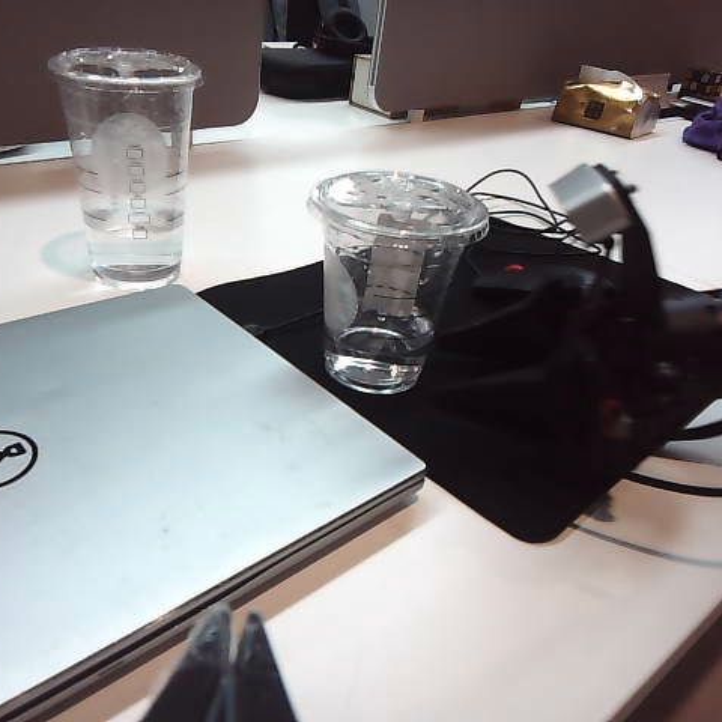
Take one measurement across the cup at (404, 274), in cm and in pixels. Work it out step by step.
Real size ≈ 12.0 cm
Edges: (394, 171), (416, 382)
Size in pixels = sqrt((416 - 394)^2 + (382 - 171)^2) = 212 px
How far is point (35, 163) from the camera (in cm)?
71.2
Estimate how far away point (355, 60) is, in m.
1.068
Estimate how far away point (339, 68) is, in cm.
109.7
